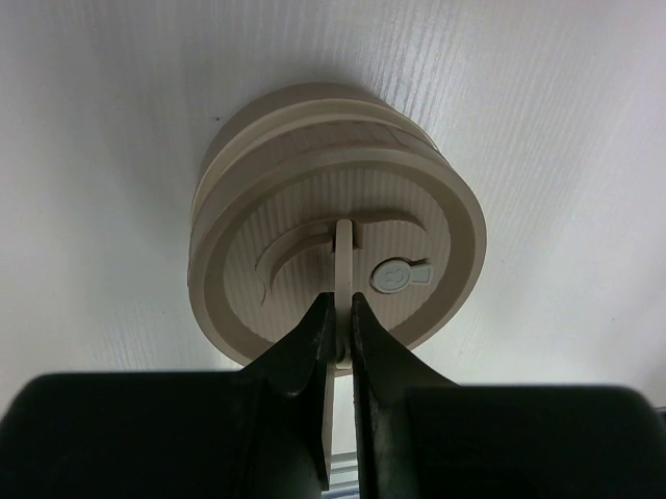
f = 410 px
Please give distance of the spot at (520, 319) from the spot at (227, 44).
A: 54.1 cm
B: 103.8 cm
C: 28.2 cm
D: 199.3 cm
C
The spot at (520, 319) is how far from the camera?
A: 48.2 cm
B: 109.6 cm
C: 32.0 cm
D: 72.7 cm
C
how much further back is the spot at (559, 36) compared to the spot at (227, 44)
A: 6.6 cm
B: 0.6 cm
C: 3.0 cm
D: 1.4 cm
C
Please report how much more distance separates the camera from the spot at (487, 145) than from the spot at (205, 149).
A: 6.6 cm
B: 1.7 cm
C: 3.3 cm
C
